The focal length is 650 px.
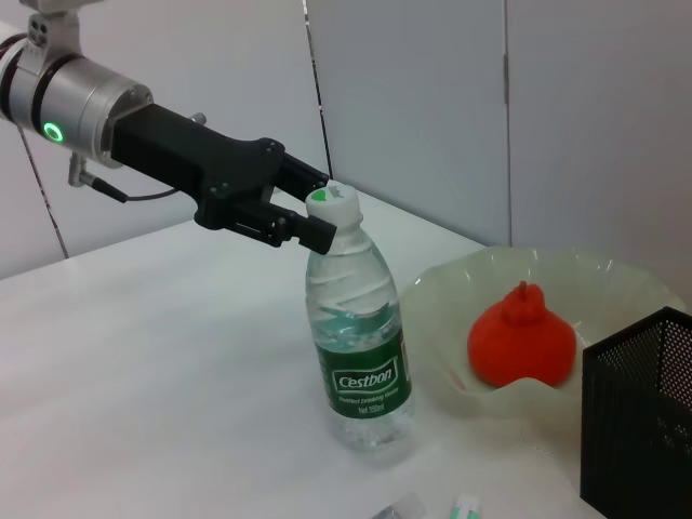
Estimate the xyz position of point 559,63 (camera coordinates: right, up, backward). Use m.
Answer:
(0.178, 0.171, -0.570)

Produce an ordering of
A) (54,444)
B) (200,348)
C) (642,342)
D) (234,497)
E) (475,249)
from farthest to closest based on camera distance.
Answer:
1. (475,249)
2. (200,348)
3. (54,444)
4. (234,497)
5. (642,342)

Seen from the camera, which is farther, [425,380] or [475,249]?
[475,249]

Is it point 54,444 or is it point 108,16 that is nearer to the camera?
point 54,444

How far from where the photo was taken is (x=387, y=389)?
43.9 cm

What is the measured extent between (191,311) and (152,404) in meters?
0.152

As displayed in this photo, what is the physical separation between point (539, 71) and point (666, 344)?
0.297 m

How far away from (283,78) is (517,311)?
593 mm

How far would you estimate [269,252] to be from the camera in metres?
0.796

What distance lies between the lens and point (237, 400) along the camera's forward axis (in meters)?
0.540

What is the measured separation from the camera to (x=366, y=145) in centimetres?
91.2

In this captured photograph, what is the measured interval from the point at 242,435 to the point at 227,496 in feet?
0.197

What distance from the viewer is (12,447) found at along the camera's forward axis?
52.2 cm

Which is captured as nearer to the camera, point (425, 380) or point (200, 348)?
point (425, 380)

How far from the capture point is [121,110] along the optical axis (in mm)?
398

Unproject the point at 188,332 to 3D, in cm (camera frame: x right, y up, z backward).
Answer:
(-16.2, -7.1, -64.8)

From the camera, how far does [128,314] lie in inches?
27.49

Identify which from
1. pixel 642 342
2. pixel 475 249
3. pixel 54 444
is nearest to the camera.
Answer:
pixel 642 342

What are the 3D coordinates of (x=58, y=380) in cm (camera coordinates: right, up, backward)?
(-26.8, -10.8, -60.1)

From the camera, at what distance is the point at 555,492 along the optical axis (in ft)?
1.362

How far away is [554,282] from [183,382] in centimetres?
33.7

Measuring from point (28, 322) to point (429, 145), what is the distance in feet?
1.602

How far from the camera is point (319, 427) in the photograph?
49.7 cm
